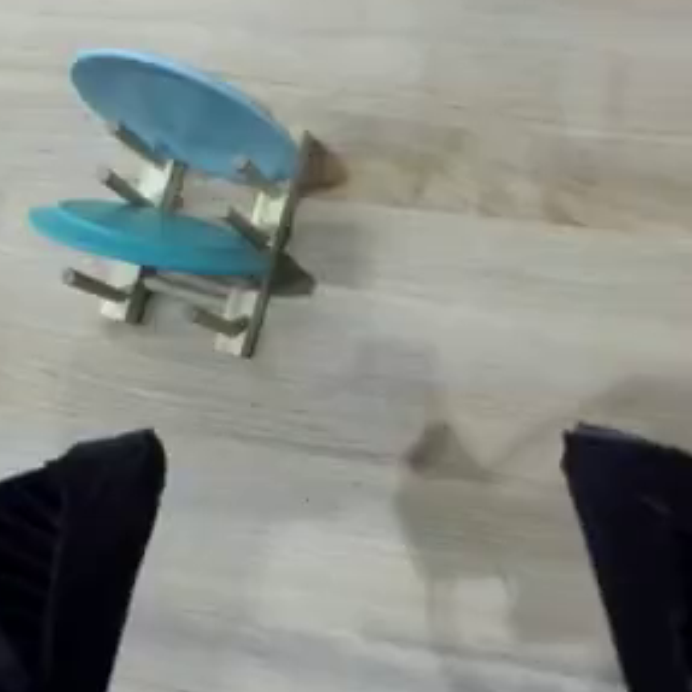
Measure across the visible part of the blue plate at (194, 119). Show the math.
True size ~ 10.8 cm
Opposite edges: (72, 68), (295, 160)
Apparent size = sqrt((295 - 72)**2 + (160 - 68)**2) = 241 px
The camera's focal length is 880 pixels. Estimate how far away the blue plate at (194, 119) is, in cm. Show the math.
Distance = focal length * true size / apparent size = 880 * 10.8 / 241 = 39.4 cm
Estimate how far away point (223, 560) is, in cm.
47.4
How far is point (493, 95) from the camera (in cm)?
46.1
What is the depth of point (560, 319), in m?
0.448
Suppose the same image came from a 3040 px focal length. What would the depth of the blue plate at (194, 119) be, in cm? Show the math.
Distance = focal length * true size / apparent size = 3040 * 10.8 / 241 = 136.2 cm
